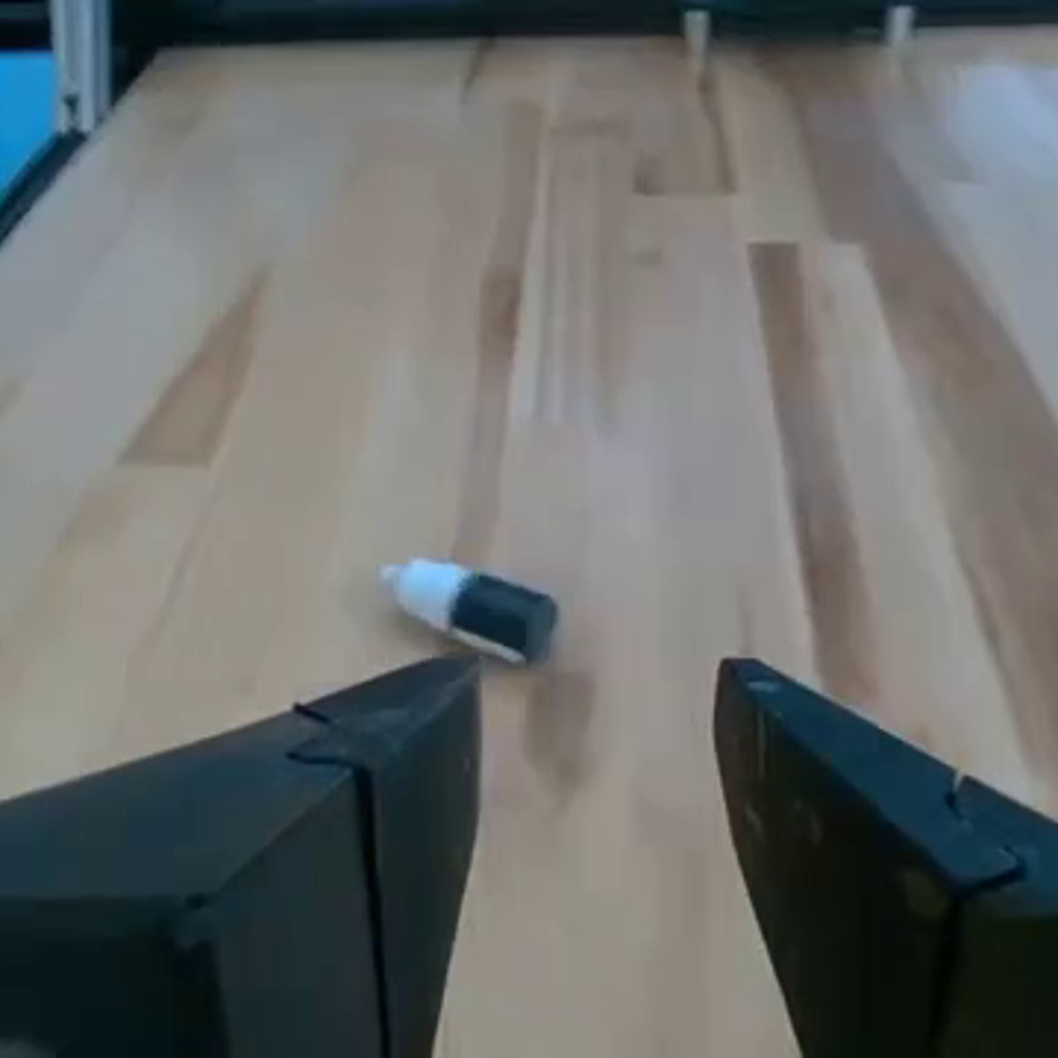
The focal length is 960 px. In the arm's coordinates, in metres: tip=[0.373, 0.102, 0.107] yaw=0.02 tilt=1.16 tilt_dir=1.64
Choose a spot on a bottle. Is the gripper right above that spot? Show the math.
Bottle: pixel (477, 609)
Where the gripper would land: (629, 1032)
Gap right in the image ≈ -0.031 m
Gap up in the image ≈ 0.095 m
Image right, in the arm's axes = (cos(yaw), sin(yaw)) = (cos(0.02), sin(0.02)) = (1.000, 0.020)
Image up, in the arm's axes = (-sin(yaw), cos(yaw)) = (-0.020, 1.000)
Move = gap right × image right + gap up × image up = -0.031 × (1.000, 0.020) + 0.095 × (-0.020, 1.000) = (-0.033, 0.094) m
Target = tip + move = (0.373, 0.102) + (-0.033, 0.094) = (0.340, 0.196) m
Length of the move = √((-0.033)² + 0.094²) = 0.100 m
Lined up (within 0.02 m)? 0.100 ≥ 0.02, so no
